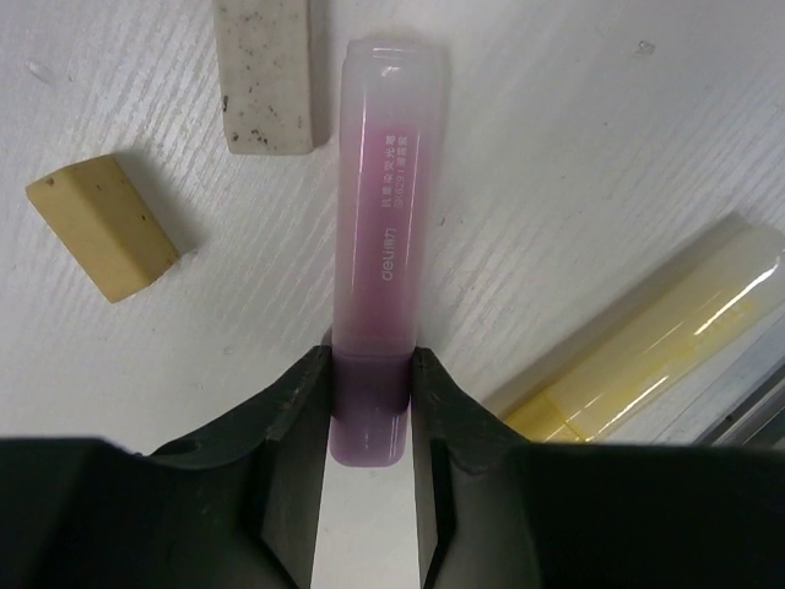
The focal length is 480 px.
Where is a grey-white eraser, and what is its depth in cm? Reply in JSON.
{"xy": [263, 39], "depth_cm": 10.4}
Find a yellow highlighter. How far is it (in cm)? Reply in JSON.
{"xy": [734, 288], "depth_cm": 13.8}
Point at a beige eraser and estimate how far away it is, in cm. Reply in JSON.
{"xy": [91, 205], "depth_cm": 10.7}
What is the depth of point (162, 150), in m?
0.121
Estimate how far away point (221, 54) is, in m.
0.105
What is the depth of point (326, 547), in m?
0.184
